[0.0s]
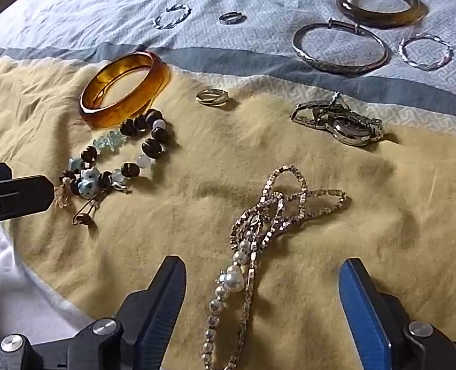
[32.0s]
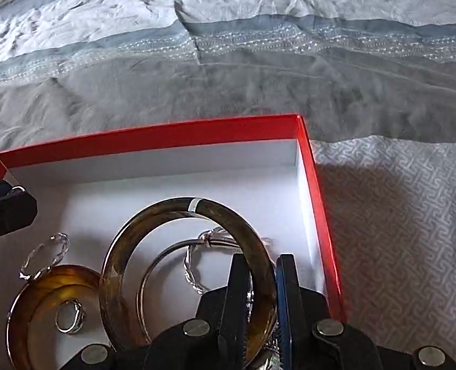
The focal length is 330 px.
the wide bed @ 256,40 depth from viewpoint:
33 cm
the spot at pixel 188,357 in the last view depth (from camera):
7 cm
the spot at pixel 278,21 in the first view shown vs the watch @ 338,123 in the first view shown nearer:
the watch @ 338,123 in the first view shown
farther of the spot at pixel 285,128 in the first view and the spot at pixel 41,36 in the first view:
the spot at pixel 41,36 in the first view
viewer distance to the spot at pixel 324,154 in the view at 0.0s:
16 cm
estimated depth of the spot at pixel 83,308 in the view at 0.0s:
14 cm
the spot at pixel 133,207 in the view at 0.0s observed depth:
17 cm
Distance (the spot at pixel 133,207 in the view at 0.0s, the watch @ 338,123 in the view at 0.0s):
12 cm
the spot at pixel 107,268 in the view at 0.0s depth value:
15 cm
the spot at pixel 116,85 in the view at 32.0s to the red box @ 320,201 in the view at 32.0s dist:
24 cm
